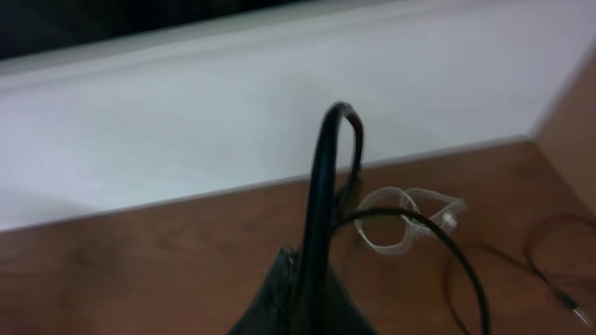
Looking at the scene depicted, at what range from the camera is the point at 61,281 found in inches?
25.34

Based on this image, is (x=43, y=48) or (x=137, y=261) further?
(x=137, y=261)

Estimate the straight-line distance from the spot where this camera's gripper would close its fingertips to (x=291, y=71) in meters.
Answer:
0.447

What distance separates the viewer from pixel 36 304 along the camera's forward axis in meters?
0.619

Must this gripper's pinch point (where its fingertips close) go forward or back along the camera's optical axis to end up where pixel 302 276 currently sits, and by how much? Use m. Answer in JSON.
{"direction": "back", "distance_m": 0.019}

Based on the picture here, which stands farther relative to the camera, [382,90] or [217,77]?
[382,90]

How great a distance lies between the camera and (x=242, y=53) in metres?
0.463

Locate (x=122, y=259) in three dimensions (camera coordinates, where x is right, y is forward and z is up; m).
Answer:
(-0.379, 0.658, -0.205)

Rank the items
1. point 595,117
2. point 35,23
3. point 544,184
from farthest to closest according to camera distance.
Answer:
point 544,184
point 595,117
point 35,23

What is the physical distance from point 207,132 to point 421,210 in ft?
1.542

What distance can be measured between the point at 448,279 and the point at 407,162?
0.276 metres

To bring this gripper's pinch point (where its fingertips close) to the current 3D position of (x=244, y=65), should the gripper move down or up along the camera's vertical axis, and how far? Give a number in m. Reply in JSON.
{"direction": "up", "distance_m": 0.194}

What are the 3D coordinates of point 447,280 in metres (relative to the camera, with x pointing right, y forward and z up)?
(0.281, 0.555, -0.212)

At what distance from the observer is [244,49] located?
0.459 meters

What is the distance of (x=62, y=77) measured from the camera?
454mm

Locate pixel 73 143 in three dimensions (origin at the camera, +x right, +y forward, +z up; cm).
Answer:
(-41.1, 55.4, 4.1)

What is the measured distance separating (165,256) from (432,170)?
62.9 cm

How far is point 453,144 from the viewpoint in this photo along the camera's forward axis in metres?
0.717

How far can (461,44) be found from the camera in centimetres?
50.3

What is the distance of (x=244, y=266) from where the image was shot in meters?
0.616

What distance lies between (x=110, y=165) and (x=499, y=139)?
2.881ft

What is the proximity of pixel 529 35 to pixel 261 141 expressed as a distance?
51.0 centimetres

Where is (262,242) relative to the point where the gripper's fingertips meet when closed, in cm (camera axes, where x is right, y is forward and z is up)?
(-7.0, 54.9, -12.8)

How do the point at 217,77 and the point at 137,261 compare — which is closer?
the point at 217,77

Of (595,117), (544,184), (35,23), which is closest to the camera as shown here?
(35,23)

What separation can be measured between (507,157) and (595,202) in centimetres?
17.0

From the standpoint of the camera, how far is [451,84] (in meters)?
0.568
